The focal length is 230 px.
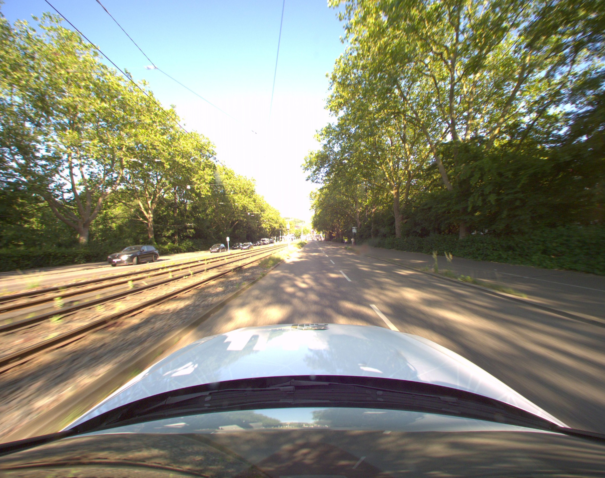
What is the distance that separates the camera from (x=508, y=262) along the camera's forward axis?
11.0 m

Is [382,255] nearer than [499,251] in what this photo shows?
No

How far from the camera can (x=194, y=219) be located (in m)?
40.2

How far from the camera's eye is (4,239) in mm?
17810

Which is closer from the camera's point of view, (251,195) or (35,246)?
(35,246)

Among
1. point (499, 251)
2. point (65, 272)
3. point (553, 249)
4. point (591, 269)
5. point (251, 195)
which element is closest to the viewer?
point (591, 269)

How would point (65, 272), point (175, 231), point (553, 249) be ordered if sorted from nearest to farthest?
point (553, 249), point (65, 272), point (175, 231)

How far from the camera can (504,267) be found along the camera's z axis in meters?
9.85

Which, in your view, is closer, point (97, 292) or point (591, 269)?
point (97, 292)

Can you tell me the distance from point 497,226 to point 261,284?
11.5m

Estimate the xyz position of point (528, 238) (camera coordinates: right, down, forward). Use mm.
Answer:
(9841, 58, 10051)

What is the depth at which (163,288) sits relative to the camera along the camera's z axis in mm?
7649

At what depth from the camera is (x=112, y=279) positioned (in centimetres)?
950

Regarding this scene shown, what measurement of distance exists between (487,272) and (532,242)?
9.85 ft

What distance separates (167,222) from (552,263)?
134 feet

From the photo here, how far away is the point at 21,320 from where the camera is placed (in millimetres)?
4576

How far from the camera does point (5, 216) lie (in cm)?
1764

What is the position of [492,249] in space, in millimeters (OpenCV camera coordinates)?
(10168, 641, 12394)

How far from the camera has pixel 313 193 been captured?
155 feet

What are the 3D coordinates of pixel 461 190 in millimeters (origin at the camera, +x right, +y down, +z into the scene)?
(8853, -2669, 12977)

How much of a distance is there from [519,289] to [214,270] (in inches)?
486

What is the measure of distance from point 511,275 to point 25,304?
1438 cm

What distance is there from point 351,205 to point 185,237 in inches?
1431
